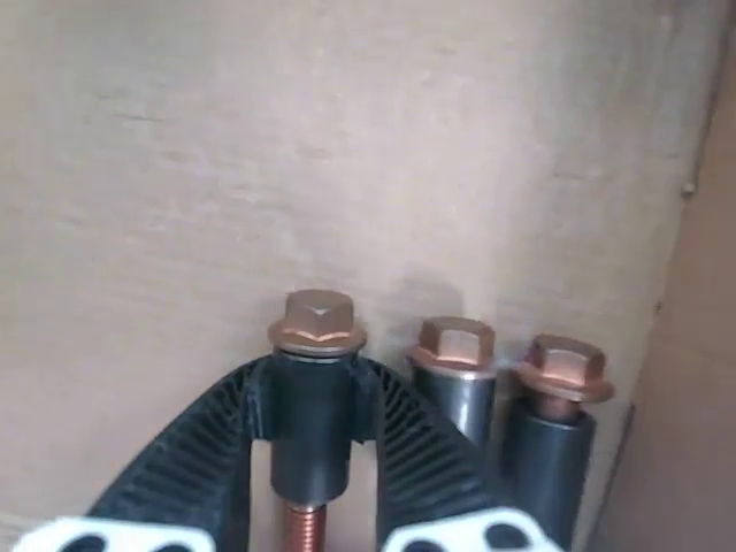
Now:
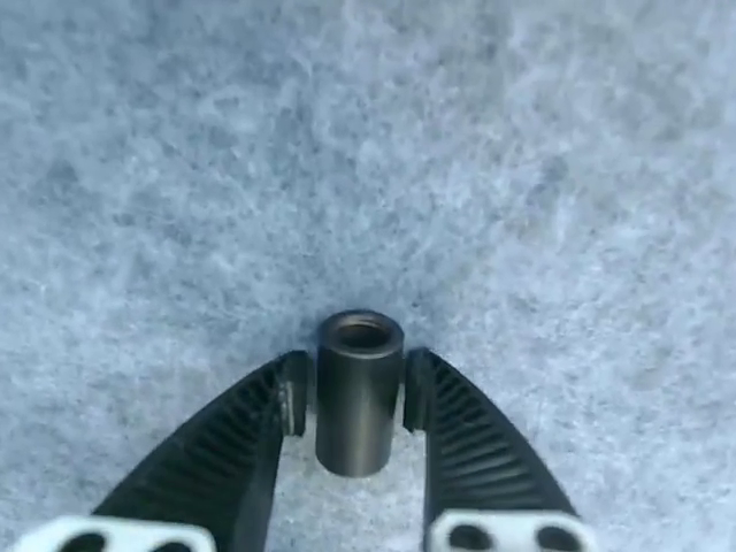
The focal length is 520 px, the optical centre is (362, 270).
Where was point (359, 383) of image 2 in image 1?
moved
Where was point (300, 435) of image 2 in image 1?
on the gripper
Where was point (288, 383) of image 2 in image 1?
on the gripper
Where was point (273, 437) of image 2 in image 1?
on the gripper
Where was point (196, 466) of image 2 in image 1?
on the gripper
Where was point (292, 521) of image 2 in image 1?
out of view
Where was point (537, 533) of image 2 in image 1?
on the gripper
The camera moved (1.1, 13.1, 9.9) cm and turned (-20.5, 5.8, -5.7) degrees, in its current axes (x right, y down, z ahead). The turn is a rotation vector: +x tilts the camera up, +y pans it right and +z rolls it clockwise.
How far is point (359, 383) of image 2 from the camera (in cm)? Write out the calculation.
Match in image 1: it moved, so can't triangulate
Depth by eye ≈ 10.8 cm
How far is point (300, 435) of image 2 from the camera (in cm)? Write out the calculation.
Match in image 1: it moves with the camera, so can't triangulate
Depth by eye ≈ 11.4 cm
